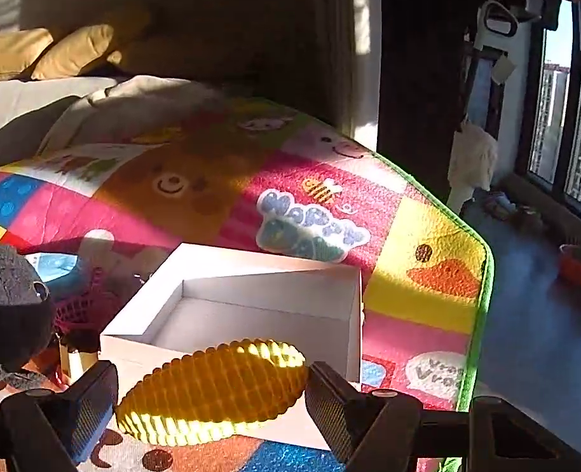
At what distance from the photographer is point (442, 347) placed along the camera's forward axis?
46.5 cm

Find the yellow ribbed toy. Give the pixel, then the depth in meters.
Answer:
(208, 393), 0.116 meters

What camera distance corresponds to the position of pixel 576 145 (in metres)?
2.76

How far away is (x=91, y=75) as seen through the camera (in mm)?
1249

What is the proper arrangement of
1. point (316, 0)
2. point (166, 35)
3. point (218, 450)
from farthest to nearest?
1. point (166, 35)
2. point (316, 0)
3. point (218, 450)

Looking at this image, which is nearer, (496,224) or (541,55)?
(496,224)

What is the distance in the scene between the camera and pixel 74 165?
679 millimetres

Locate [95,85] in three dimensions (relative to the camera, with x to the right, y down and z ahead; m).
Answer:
(-0.542, -0.439, 1.228)

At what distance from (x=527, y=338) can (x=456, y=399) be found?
140.7 cm

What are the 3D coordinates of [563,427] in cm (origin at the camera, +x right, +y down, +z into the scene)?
(81.4, 52.5, 112.6)

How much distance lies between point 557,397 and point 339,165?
3.758ft

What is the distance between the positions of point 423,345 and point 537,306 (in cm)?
164.5

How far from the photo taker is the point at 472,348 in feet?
1.51

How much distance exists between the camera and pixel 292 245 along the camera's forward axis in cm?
58.3

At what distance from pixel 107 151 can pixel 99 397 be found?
27.51 inches

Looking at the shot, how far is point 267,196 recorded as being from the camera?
62.2 centimetres

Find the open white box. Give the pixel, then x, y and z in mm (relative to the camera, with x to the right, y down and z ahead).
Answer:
[253,300], at (-39, 70, 511)

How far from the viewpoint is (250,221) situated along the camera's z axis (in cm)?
59.8

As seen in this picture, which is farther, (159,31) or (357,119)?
(159,31)
